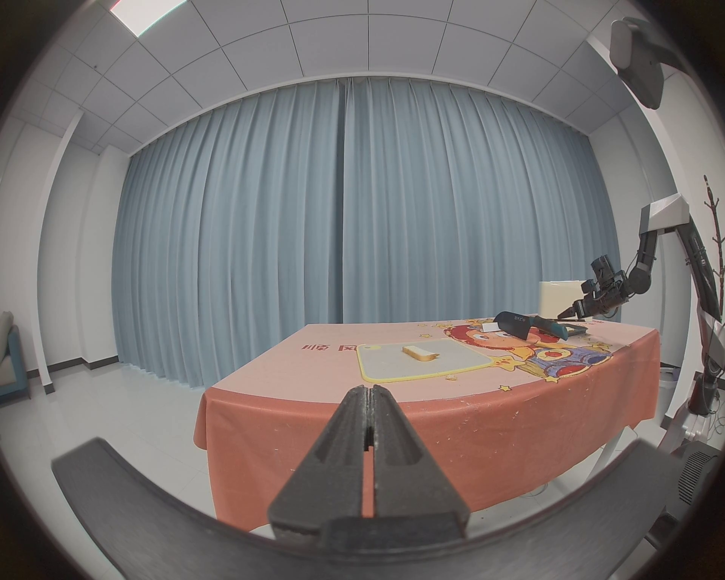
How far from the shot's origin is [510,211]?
126.1 centimetres

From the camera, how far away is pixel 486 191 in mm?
1268

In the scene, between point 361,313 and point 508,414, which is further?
point 361,313

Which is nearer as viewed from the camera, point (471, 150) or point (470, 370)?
point (470, 370)

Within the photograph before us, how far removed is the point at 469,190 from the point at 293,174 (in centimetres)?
132.5

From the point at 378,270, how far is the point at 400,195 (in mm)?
552

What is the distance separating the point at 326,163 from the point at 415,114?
901 mm

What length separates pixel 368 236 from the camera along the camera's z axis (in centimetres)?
129.6

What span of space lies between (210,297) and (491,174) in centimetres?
244.6

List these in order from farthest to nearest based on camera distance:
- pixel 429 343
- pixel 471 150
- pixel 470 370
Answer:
pixel 471 150 → pixel 429 343 → pixel 470 370

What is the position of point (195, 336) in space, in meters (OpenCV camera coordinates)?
(-1.430, 0.400, 1.364)

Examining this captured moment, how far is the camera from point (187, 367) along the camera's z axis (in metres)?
1.390

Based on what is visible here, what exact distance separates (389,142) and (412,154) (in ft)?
0.639

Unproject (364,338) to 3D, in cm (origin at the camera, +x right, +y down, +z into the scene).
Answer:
(0.9, 14.2, 57.4)

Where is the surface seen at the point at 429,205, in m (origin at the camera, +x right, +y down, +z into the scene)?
(0.469, -0.592, 1.274)

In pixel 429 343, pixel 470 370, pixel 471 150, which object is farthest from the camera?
pixel 471 150

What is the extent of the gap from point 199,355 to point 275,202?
1.423 metres

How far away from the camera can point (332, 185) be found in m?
1.267

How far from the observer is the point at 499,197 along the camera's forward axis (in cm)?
126.2

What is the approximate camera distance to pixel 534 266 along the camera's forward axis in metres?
1.268

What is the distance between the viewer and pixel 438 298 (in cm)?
127.9

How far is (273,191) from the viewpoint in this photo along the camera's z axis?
51.27 inches
